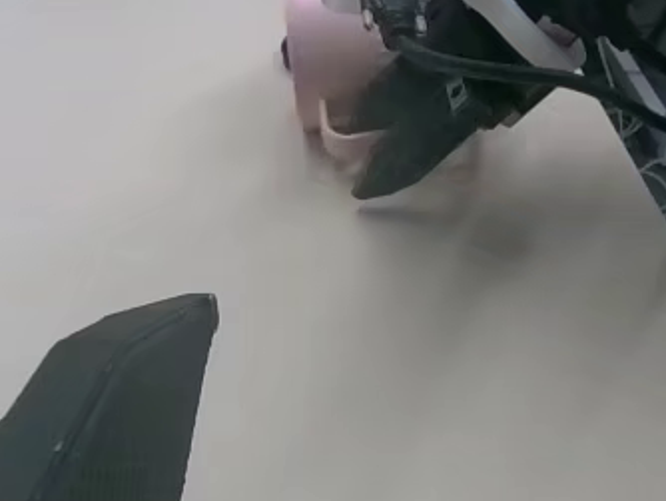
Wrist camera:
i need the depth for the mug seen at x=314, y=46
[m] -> 0.385 metres
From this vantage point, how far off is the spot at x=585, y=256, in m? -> 0.345 metres
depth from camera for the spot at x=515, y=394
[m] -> 0.292 metres
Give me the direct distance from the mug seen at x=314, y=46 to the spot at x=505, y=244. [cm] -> 13.2 centimetres
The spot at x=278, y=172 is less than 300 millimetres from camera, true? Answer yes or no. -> no
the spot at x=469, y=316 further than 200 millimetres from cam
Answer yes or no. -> yes
